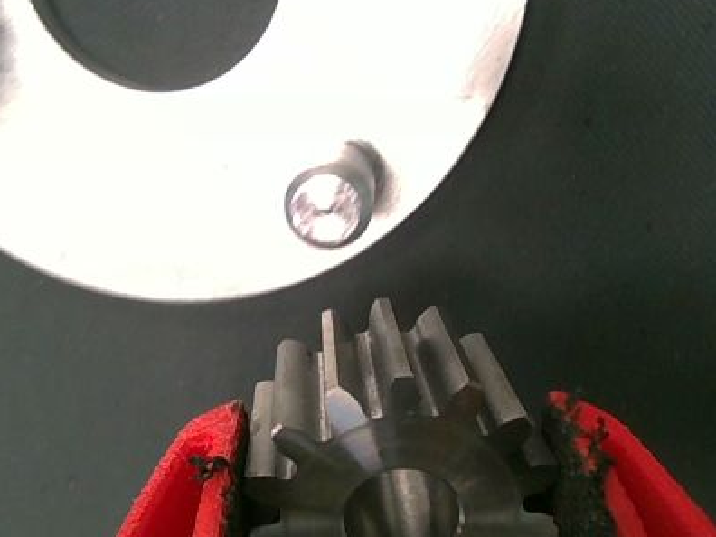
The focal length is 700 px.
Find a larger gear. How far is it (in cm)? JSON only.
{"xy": [398, 456], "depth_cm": 8.4}
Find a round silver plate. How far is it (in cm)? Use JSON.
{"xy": [131, 192], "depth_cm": 14.0}
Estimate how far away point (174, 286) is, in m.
0.14
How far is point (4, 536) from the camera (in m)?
0.17
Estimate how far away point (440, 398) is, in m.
0.09
